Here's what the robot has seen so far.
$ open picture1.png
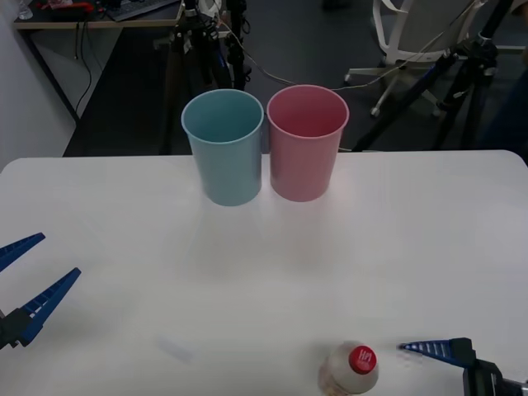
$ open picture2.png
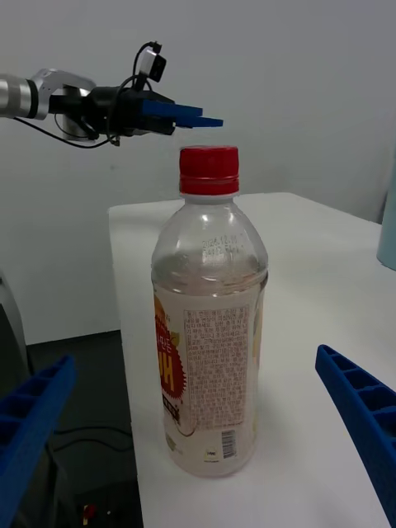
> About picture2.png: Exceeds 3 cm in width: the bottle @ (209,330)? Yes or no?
Yes
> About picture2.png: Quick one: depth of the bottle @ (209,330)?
Approximately 17 cm.
